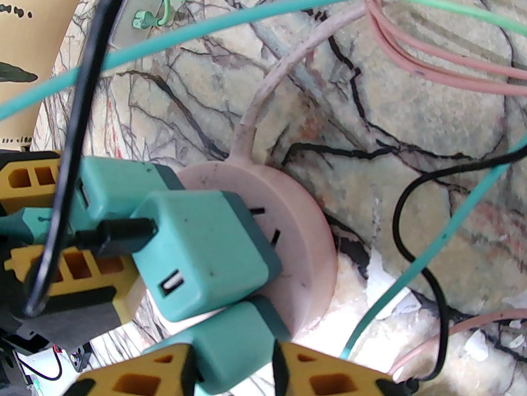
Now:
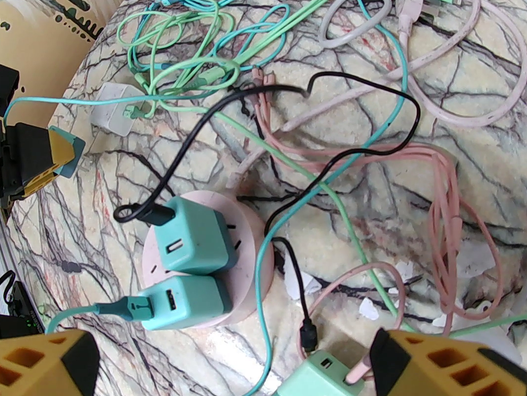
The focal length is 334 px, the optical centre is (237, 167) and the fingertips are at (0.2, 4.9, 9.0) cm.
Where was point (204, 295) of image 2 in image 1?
[243, 339]
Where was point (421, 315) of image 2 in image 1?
out of view
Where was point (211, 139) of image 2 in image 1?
[254, 51]
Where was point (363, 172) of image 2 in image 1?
[503, 126]
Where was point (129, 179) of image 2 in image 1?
[144, 110]
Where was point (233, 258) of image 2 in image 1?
[275, 264]
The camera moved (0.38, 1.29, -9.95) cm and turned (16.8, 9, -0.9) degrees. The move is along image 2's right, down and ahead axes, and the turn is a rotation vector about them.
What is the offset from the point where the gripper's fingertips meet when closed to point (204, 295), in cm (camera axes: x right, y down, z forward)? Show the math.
Match in image 1: (243, 339)
Lens distortion: small
Without the rotation = (243, 339) rotated by (-16.8, -9, 0.9) degrees = (181, 493)
Disparity in y = 493 - 295 = 198 px
Pixels from centre = 493 - 167 = 326 px
Depth = (focal length × move down - pixels from centre × move ahead) / disparity = (334 × 1.29 - 326 × (-9.95)) / 198 = (430.86 - (-3243.7)) / 198 = 3674.56 / 198 = 18.6 cm
Right of the camera ≈ -1.9 cm
Down from the camera ≈ 7.5 cm
From the fingertips = (right, down, depth) - fingertips = (-1.9, 7.5, 18.6) - (0.2, 4.9, 9.0) = (-2.1, 2.6, 9.6) cm
Is that point where the fingertips would close? no
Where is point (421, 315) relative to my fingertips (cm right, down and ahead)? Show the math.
Match in image 1: out of view, so can't triangulate
Estimated depth ≈ 16.0 cm
Right of the camera ≈ 11.1 cm
Down from the camera ≈ 8.9 cm
From the fingertips = (right, down, depth) - fingertips = (11.1, 8.9, 16.0) - (0.2, 4.9, 9.0) = (10.9, 4.0, 7.0) cm
Is that point where the fingertips would close? no
